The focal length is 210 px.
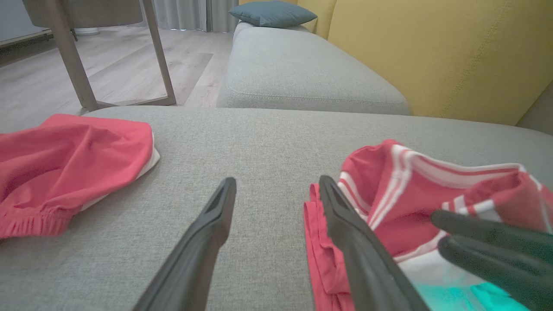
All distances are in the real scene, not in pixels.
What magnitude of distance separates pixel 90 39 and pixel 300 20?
237.0cm

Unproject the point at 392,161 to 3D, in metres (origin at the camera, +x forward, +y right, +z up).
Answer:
(0.147, 0.082, 0.002)

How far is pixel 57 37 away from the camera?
2.034 feet

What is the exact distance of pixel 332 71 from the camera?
2.116 feet

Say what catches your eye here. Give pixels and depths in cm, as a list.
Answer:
- yellow backrest [432,56]: 58.5 cm

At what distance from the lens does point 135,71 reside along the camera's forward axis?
153.5cm

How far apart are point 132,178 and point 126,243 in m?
0.06

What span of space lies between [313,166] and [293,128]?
9.8cm

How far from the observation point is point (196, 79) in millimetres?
1502

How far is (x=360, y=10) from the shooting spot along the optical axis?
0.99 m

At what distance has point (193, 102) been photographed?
1.21 metres

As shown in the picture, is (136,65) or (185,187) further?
(136,65)

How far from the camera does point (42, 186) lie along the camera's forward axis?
176mm

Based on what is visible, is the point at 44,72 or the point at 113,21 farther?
the point at 44,72

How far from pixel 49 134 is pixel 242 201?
194 mm

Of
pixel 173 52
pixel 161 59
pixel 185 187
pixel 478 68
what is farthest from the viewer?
pixel 173 52

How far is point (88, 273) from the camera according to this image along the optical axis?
5.79 inches

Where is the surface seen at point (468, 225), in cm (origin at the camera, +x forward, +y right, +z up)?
(11.2, 10.6, -3.4)
